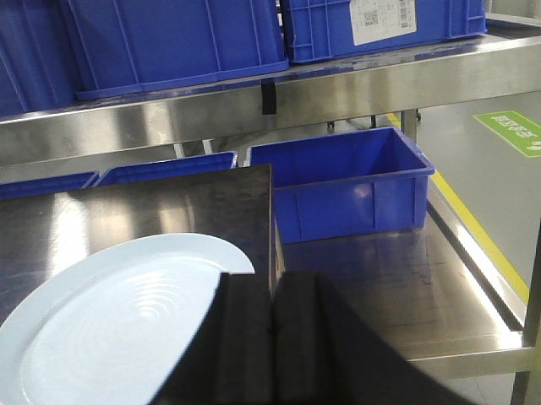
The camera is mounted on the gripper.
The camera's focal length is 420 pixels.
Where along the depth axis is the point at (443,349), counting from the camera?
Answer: 74.2 centimeters
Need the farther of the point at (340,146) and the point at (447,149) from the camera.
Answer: the point at (447,149)
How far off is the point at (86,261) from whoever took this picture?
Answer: 36.1 centimeters
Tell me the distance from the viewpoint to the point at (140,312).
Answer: 31.9 centimeters
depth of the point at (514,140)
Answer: 246.4 centimeters
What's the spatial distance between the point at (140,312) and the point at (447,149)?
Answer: 251.4 centimeters
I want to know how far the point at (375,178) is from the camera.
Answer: 106.1 centimeters
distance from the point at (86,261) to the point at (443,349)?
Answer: 63.7 centimeters
